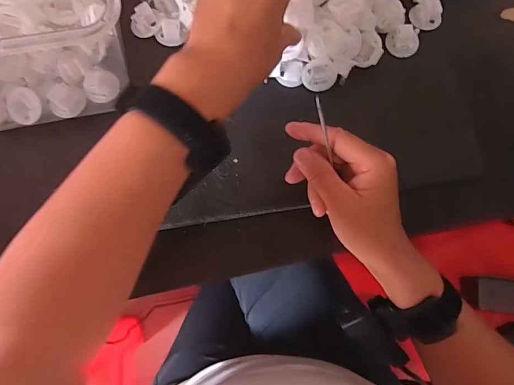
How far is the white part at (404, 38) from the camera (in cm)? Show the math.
Edges: (384, 41), (419, 41)
Actual size ≈ 3.6 cm
Size in the image = 419 - 384 = 35 px
Focal length ≈ 380 px
Depth = focal length × actual size / size in the image = 380 × 3.6 / 35 = 39.1 cm
